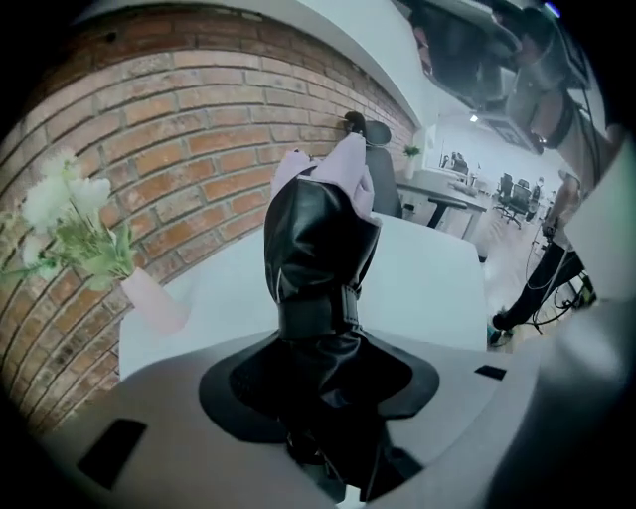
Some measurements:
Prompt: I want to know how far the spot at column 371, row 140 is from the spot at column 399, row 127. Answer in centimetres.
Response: Just about 119.3 cm.

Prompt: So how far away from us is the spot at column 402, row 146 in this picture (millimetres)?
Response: Roughly 1446 mm.

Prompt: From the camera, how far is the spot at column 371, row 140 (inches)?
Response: Maybe 23.8 in.

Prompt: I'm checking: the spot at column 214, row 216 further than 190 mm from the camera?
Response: yes

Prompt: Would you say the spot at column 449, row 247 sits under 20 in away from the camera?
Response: yes

